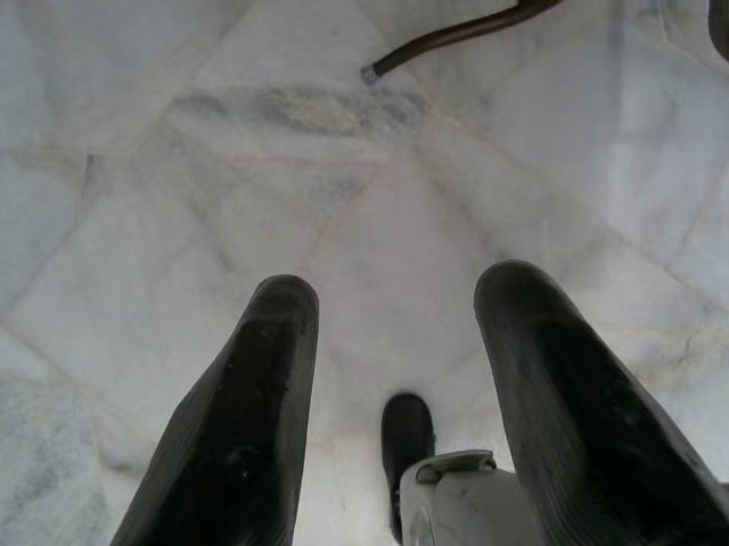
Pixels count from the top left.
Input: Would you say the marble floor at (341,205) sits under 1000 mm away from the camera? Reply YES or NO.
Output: YES
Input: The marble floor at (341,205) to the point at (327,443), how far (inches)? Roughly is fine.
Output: roughly 13 in
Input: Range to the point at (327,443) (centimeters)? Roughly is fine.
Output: roughly 63 cm
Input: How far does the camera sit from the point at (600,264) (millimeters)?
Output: roughly 664 mm
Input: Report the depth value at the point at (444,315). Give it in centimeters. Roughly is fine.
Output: roughly 65 cm
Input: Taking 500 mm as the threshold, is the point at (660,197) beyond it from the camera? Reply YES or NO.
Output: YES
